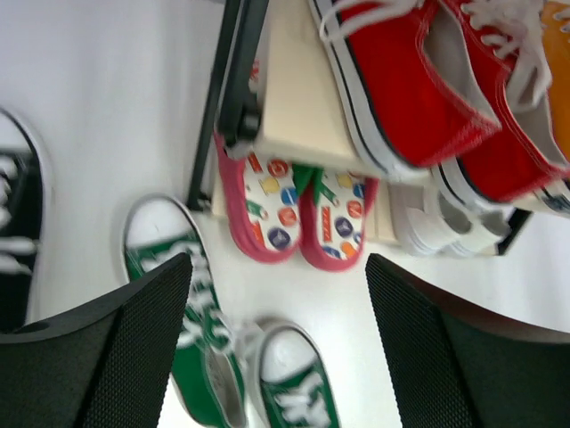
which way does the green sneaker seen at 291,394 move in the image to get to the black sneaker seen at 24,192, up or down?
up
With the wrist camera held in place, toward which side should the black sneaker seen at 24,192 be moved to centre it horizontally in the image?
right
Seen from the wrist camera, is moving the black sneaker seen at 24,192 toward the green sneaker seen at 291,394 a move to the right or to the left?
right
